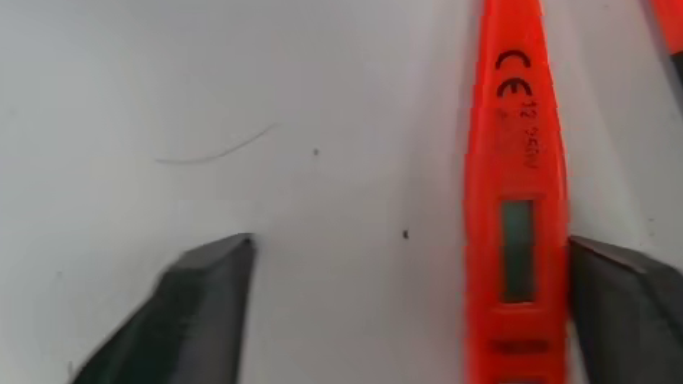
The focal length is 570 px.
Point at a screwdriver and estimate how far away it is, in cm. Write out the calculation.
Location: (515, 200)
Edges: (464, 197), (567, 197)
Span in pixels = 567 - 464 = 103 px
Physical span ≈ 1.7 cm
Distance = focal length × physical span / span in pixels = 570 × 1.7 / 103 = 9.4 cm
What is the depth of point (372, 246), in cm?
10.2
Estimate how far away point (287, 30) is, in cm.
10.0
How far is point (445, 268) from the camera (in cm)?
10.1
